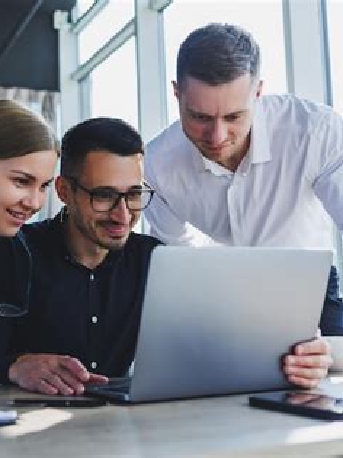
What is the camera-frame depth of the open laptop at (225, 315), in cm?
103.8
